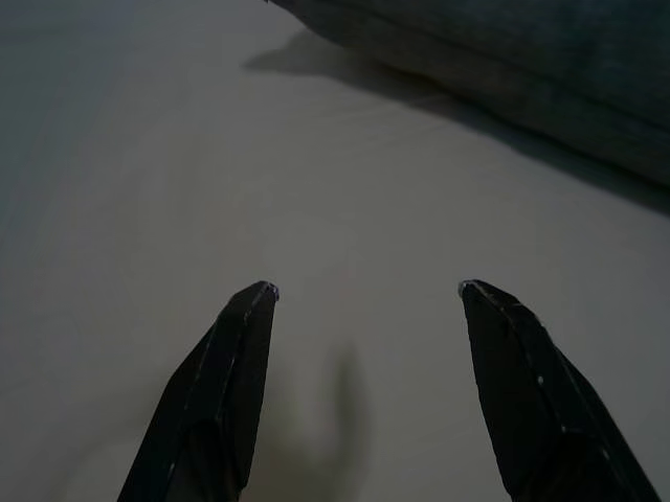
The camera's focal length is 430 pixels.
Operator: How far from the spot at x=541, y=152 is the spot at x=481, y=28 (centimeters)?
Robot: 9.9 cm
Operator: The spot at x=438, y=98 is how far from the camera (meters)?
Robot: 0.316 m
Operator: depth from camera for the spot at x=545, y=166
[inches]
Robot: 11.0 in
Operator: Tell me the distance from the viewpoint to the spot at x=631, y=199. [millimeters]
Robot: 261 mm
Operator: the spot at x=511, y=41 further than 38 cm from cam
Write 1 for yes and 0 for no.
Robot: 0
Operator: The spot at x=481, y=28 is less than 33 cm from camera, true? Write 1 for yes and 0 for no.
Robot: 1
